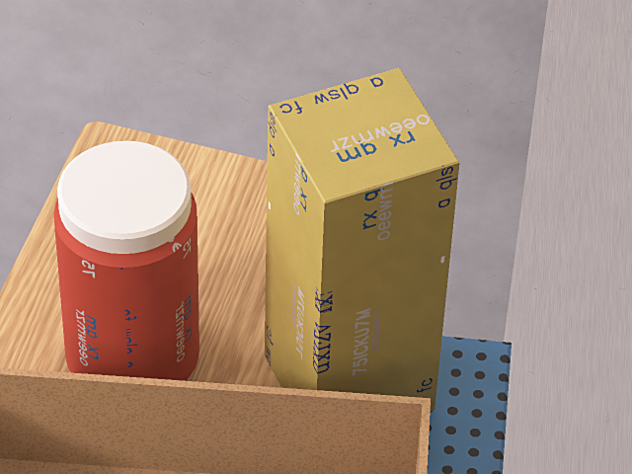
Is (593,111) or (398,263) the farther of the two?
(593,111)

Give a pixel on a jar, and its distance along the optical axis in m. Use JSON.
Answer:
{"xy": [128, 263], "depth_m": 1.226}

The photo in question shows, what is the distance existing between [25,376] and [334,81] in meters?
0.501

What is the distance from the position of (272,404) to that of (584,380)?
1.317m

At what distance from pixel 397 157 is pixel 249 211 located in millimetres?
250

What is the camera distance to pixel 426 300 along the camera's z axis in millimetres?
1242

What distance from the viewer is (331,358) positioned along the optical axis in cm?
124.5

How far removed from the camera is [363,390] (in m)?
1.277

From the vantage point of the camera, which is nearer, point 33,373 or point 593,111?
point 33,373

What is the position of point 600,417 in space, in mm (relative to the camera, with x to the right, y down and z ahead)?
(287, 182, 2487)

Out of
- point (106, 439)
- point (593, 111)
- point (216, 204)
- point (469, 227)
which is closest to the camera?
point (106, 439)

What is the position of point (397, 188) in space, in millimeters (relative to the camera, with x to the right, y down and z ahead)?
(39, -23, 1166)

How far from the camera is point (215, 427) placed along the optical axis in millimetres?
1253

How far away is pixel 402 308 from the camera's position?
1.238 m

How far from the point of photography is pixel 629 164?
8.918 feet

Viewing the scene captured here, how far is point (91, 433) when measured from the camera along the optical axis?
4.148 ft

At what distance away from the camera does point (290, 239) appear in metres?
1.224

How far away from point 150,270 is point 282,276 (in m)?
0.071
